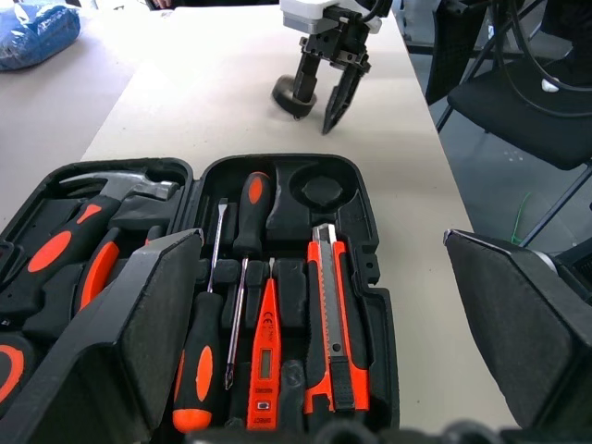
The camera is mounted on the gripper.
Query: Tell me the distance from the camera to the spot at pixel (183, 299).
Result: About 8.8 centimeters from the camera.
Query: Tell me the distance from the viewpoint to the slim orange tester at (265, 362).
Result: Looks like 22.0 centimeters.
Query: hey which is further back, the spot at pixel (235, 391) or the spot at pixel (427, 190)
Result: The spot at pixel (427, 190) lies farther out.
Query: Please report the distance between the lens and the utility knife at (333, 324).
Result: Around 23.4 centimeters.
